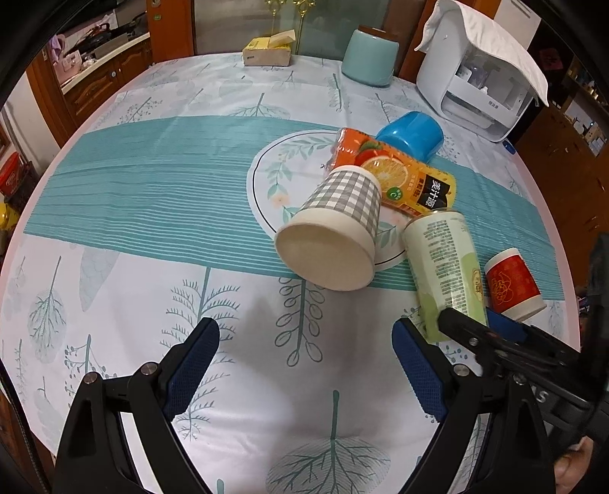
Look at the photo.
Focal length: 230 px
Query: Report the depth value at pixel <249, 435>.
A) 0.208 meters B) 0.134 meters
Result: B
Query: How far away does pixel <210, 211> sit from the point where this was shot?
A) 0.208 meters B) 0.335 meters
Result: A
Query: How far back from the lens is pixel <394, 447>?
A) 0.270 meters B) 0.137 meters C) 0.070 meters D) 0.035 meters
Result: B
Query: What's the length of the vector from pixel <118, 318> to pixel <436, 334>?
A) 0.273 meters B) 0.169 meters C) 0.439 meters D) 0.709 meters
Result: A
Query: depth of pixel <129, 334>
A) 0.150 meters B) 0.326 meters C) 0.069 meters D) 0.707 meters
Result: A
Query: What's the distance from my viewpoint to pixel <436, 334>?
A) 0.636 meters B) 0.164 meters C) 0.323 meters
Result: B
